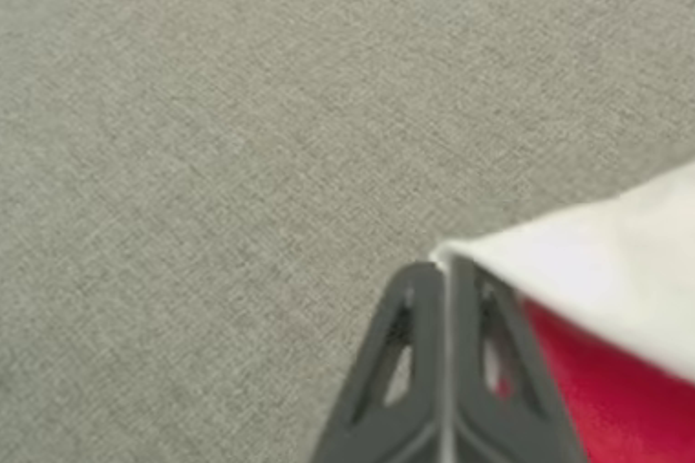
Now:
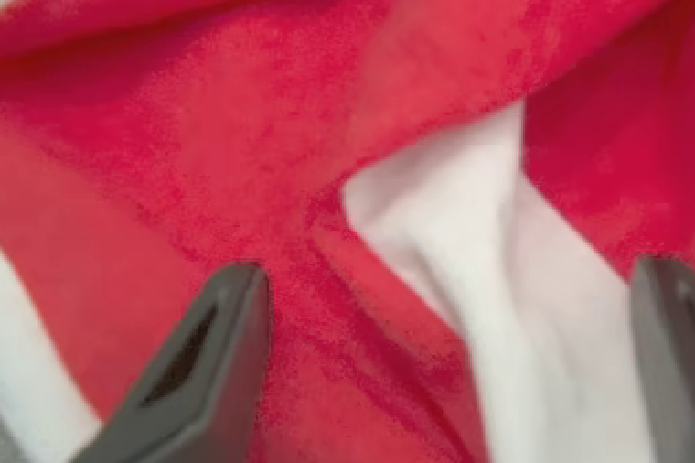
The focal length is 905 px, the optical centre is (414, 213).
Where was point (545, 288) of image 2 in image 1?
out of view
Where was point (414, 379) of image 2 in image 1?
out of view
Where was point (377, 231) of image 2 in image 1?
out of view
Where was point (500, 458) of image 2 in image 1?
out of view
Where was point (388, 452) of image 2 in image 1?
out of view
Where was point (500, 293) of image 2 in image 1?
out of view
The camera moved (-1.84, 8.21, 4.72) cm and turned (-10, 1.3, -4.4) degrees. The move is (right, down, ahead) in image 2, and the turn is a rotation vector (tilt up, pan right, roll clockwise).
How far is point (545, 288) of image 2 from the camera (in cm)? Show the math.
Same point in image 1: out of view, so can't triangulate
Estimated depth ≈ 10.7 cm
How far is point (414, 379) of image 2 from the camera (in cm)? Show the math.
Same point in image 1: out of view, so can't triangulate
Estimated depth ≈ 10.4 cm
